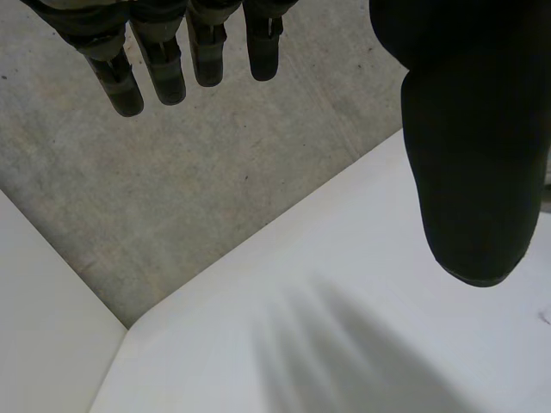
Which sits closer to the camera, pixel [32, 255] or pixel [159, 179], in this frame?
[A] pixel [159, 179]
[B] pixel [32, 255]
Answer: B
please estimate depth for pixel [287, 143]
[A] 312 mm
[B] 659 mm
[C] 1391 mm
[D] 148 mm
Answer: B
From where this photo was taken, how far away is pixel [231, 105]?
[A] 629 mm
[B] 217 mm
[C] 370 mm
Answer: A
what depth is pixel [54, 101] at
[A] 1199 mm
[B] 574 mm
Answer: B
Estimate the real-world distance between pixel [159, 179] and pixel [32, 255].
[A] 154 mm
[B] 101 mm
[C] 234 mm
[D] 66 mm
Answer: C
